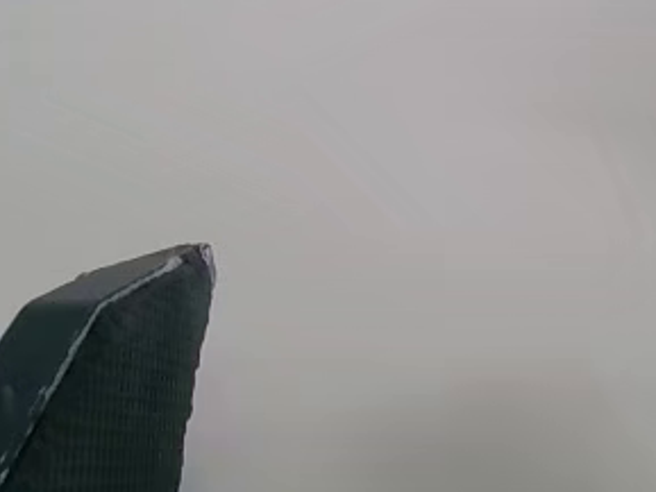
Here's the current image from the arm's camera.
**How far is the spot at (164, 456) beyond the spot at (5, 406) as seen from the camera (centimeters)?**
I'd say 2.1 centimeters.

**What depth would a depth sensor at the camera report for the spot at (144, 386) (centimeters)?**
Its depth is about 8.5 centimeters.

**Estimate the distance between the camera and the spot at (121, 307). Measure in centimeters.**
It's roughly 8.1 centimeters from the lens.

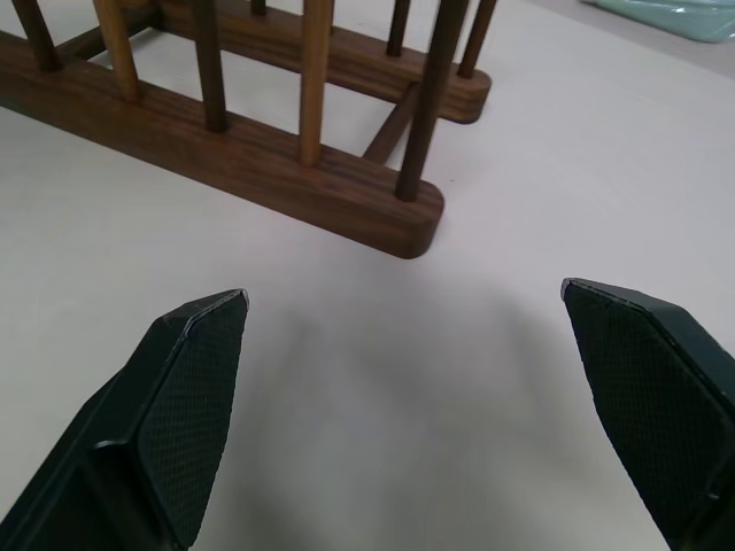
**How far is the spot at (397, 324) beyond the spot at (187, 521) as seen from the camera (centimeters)?**
I'd say 7.2 centimeters.

**What depth would a depth sensor at the camera report for the spot at (509, 434) (centimeters)?**
Its depth is about 11.8 centimeters.

**Estimate the distance between the camera and the spot at (485, 513). Measure in centimeters.**
It's roughly 10.7 centimeters from the lens.

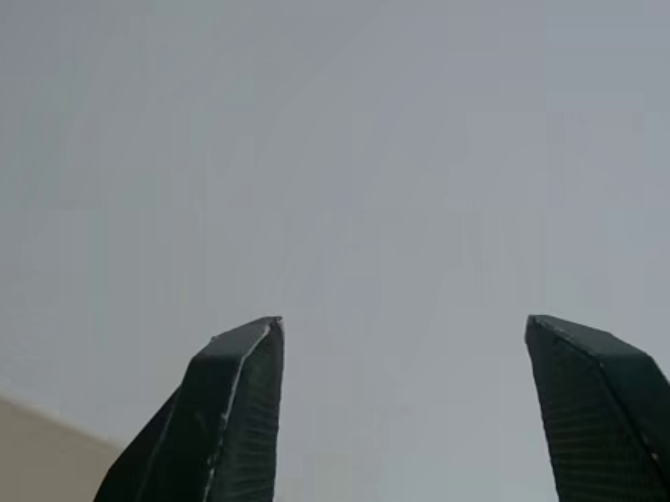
**What depth would a depth sensor at the camera report for the spot at (666, 455) (centimeters)?**
Its depth is about 6.0 centimeters.

**Estimate the distance between the camera and the spot at (661, 481). Measure in centimeters.**
It's roughly 5.9 centimeters from the lens.

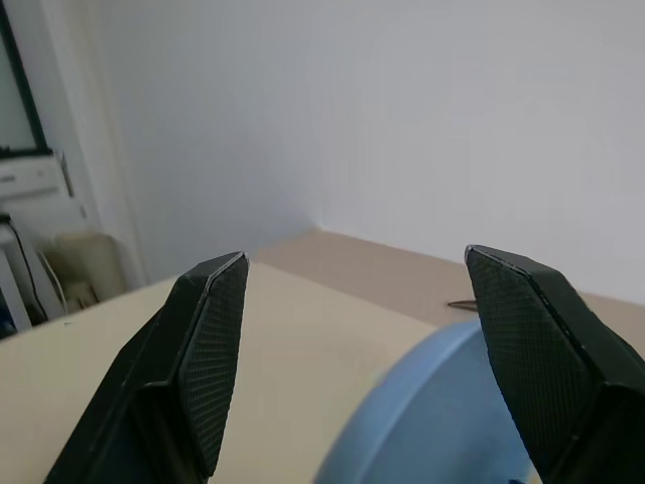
**What depth would a depth sensor at the camera report for the spot at (180, 454) (centimeters)?**
Its depth is about 6.2 centimeters.

**Estimate the distance between the camera and the spot at (188, 328). Measure in centimeters.**
It's roughly 6.4 centimeters from the lens.

